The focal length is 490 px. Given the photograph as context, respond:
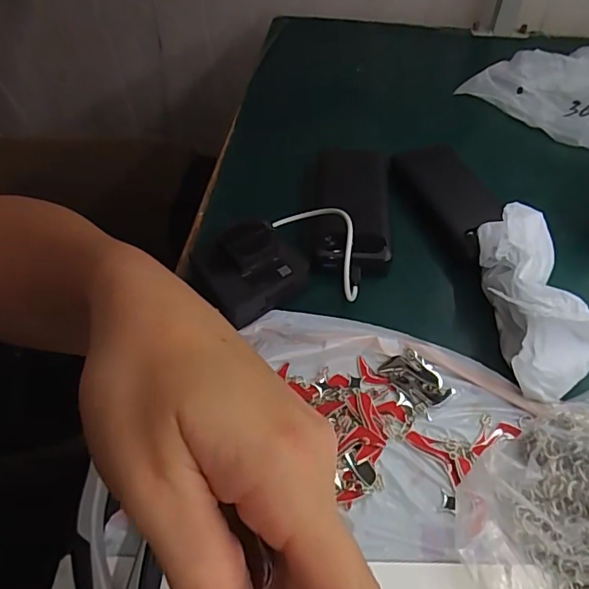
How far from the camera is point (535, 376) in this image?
338mm

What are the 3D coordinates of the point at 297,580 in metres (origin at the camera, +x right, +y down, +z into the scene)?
(0.001, 0.074, 0.138)

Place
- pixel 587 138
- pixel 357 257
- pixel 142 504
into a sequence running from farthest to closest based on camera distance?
pixel 587 138
pixel 357 257
pixel 142 504

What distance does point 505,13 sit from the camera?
0.691m

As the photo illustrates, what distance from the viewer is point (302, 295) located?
1.357 ft

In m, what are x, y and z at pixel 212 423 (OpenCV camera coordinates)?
(-0.022, 0.034, 0.141)

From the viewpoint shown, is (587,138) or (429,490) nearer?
(429,490)

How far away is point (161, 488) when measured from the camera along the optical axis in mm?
140

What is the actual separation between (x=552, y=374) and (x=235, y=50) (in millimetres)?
873

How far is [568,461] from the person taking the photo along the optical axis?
1.039 feet

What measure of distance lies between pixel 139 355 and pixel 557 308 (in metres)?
0.282

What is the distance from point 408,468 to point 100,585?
0.191 metres

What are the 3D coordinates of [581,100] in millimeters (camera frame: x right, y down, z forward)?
(344, -233, 538)

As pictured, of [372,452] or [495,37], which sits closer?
[372,452]

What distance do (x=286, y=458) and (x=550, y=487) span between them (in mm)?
248

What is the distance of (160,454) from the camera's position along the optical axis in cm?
14.1

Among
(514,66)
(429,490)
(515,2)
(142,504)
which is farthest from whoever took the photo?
(515,2)

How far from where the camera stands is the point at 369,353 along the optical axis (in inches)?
15.14

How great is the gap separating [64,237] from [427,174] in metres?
0.339

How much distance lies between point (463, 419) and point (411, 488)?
0.208ft

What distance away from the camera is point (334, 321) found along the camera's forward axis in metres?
0.405

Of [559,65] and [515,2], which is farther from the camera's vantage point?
[515,2]

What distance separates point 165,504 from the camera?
13.9 cm
